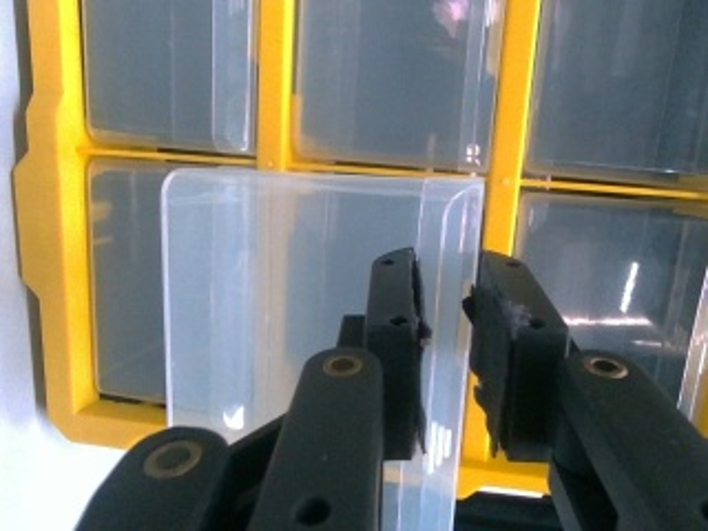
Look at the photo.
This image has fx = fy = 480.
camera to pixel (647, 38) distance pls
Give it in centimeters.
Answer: 17.0 centimeters
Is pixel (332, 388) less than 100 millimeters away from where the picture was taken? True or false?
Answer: true
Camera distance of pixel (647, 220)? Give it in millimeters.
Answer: 180 millimeters
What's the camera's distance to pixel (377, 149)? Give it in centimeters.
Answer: 19.6 centimeters
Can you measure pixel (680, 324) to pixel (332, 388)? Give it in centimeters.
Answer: 17.6 centimeters
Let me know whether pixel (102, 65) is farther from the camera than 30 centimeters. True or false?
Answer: false
